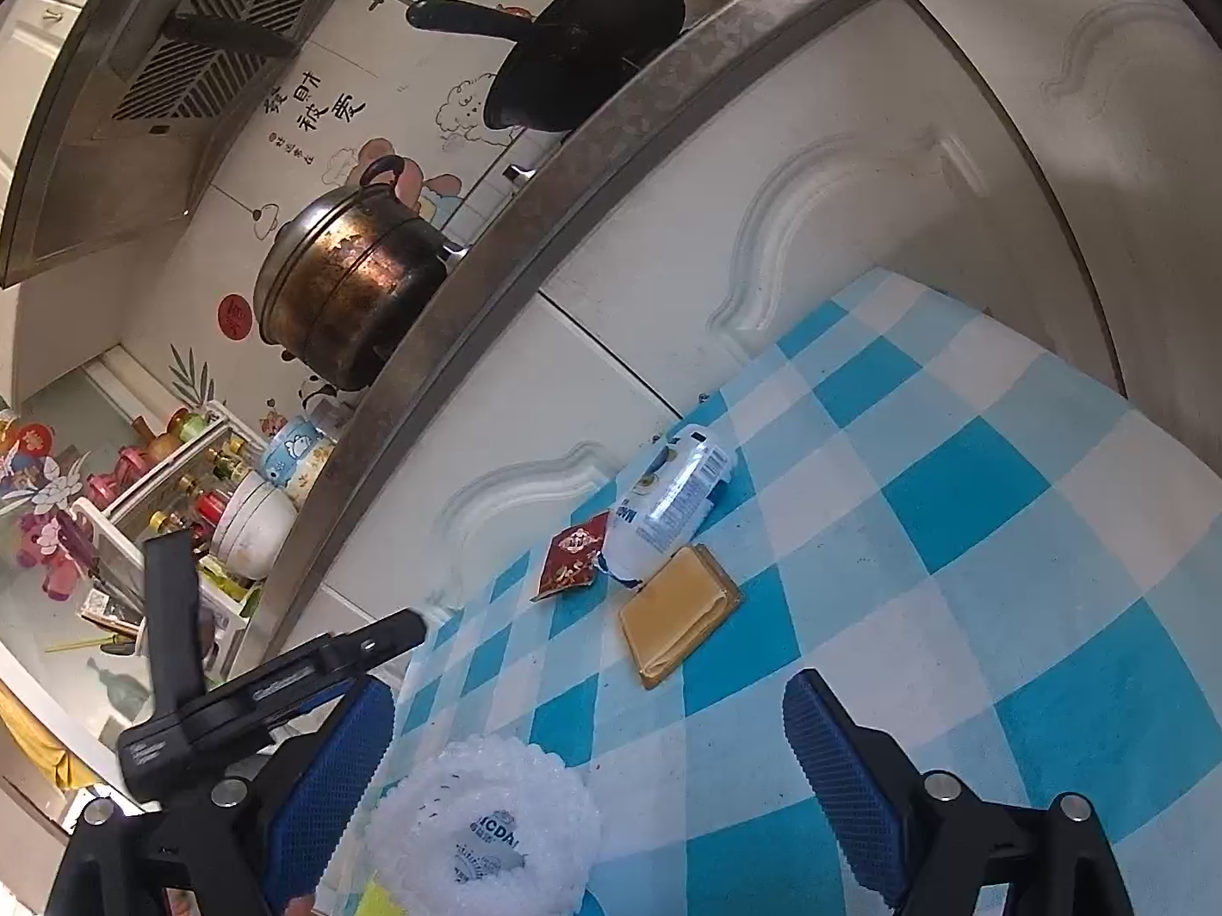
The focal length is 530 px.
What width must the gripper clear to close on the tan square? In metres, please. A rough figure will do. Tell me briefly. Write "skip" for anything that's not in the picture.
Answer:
The width across the tan square works out to 0.06m.
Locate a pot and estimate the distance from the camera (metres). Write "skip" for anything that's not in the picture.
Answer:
(350, 285), 0.52m
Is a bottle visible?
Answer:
yes
